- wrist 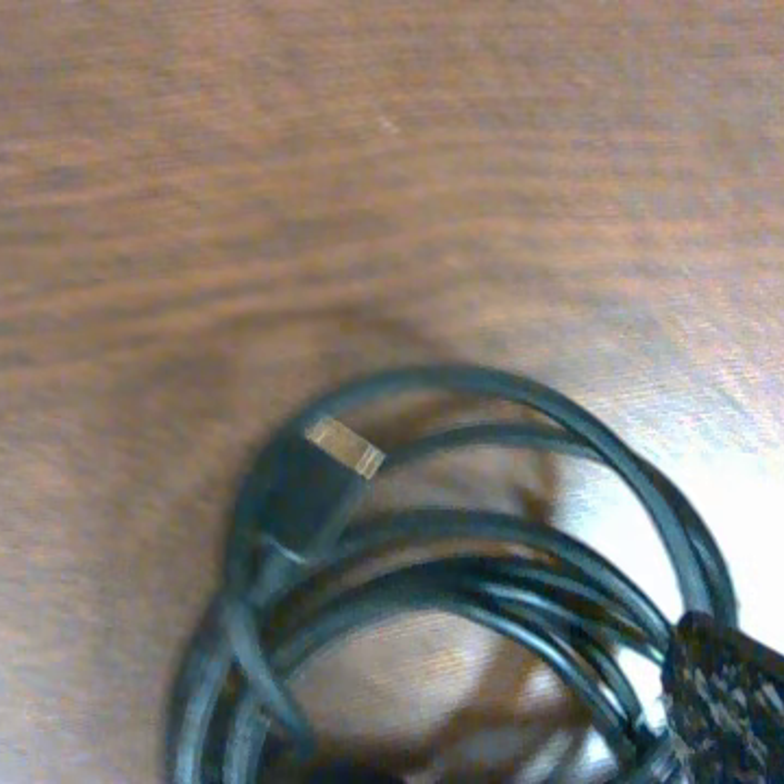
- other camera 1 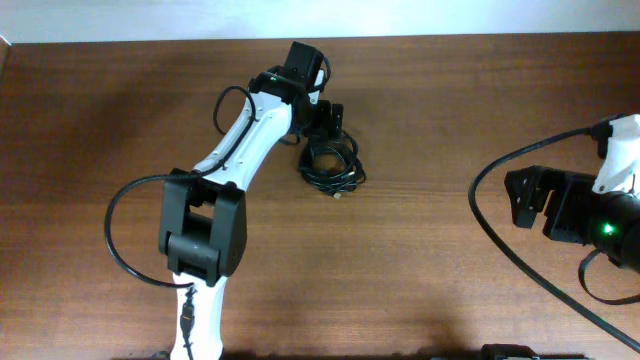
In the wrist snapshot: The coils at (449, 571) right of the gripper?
yes

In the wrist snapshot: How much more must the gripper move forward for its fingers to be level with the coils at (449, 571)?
Around 61 millimetres forward.

